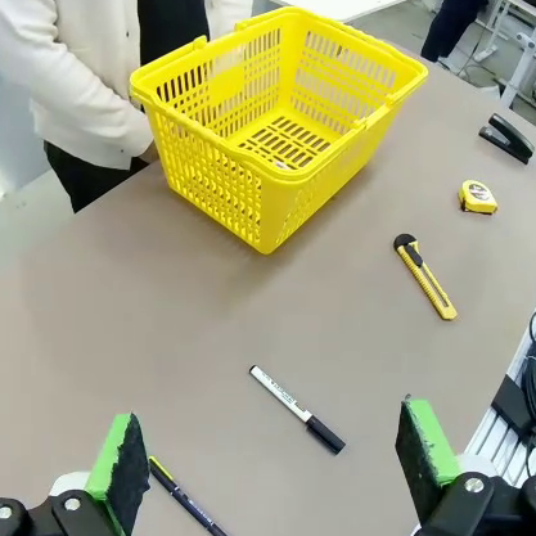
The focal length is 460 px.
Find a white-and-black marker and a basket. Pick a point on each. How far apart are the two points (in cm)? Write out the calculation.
White-and-black marker: pixel (318, 429), depth ≈ 48.5 cm
Basket: pixel (270, 112), depth ≈ 76.9 cm
Gap across the image ≈ 45.1 cm
Depth gap = 76.9 - 48.5 = 28.4 cm
Straight-line distance = √(gap across the image² + depth gap²) = √(45.1² + 28.4²) = 53.3 cm
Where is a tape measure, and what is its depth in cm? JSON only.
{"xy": [478, 199], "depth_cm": 70.1}
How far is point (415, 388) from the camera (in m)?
0.53
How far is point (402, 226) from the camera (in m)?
0.67
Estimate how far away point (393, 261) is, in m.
0.64
